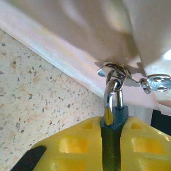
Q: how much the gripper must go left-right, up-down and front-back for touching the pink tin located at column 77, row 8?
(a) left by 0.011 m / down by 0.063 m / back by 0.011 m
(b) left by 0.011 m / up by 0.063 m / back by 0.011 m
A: b
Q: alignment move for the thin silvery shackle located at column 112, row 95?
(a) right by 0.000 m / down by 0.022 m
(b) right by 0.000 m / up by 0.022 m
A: b
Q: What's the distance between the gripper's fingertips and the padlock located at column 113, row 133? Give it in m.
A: 0.018 m
